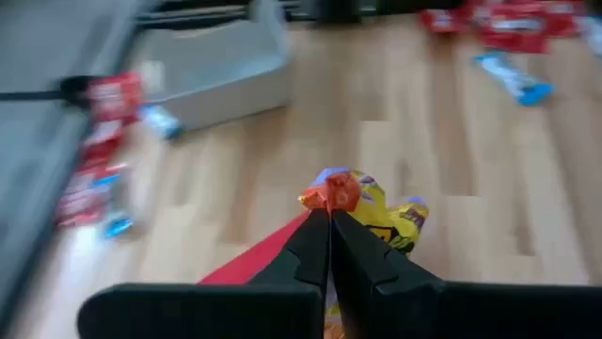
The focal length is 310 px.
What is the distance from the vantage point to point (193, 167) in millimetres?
427

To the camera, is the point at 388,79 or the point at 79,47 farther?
the point at 79,47

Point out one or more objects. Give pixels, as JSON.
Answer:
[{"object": "yellow candy", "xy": [382, 216]}]

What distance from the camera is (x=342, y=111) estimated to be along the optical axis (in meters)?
0.42

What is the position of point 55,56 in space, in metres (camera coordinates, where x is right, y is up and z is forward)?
(-1.668, 0.784, 2.036)

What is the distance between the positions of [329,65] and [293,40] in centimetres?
8.7

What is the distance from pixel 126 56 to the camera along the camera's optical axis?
1.774ft

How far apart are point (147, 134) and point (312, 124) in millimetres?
257

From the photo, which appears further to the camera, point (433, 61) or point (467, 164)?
point (433, 61)

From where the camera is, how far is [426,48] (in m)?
0.44

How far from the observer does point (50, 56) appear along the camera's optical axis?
204.0cm

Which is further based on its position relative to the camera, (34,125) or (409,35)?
(34,125)

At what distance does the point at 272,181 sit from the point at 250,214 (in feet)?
0.17

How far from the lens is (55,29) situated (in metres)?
2.17

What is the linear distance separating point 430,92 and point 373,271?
15.82 inches

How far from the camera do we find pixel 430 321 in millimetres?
41

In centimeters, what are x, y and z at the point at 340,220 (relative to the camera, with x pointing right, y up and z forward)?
(1.1, -1.5, 9.3)

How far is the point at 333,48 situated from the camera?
1.558ft
